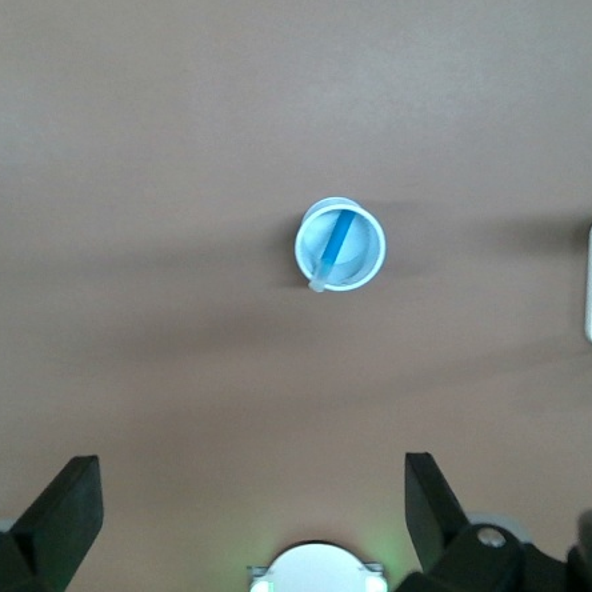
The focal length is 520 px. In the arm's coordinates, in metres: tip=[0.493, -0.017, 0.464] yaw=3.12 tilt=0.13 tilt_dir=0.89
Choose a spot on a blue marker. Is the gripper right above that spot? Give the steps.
Blue marker: pixel (327, 262)
Going straight down, the gripper lands at: (302, 252)
Error right in the picture ≈ 0.025 m
Error up in the picture ≈ -0.010 m
Picture right, in the arm's axes = (cos(yaw), sin(yaw)) = (cos(3.12), sin(3.12)) = (-1.000, 0.022)
Picture up, in the arm's axes = (-sin(yaw), cos(yaw)) = (-0.022, -1.000)
Move = error right × picture right + error up × picture up = 0.025 × (-1.000, 0.022) + (-0.010) × (-0.022, -1.000) = (-0.025, 0.011) m
New position = tip + move = (0.493, -0.017) + (-0.025, 0.011) = (0.468, -0.006) m
Distance to move = √((-0.025)² + 0.011²) = 0.027 m
Lined up (within 0.02 m)? 0.027 ≥ 0.02, so no
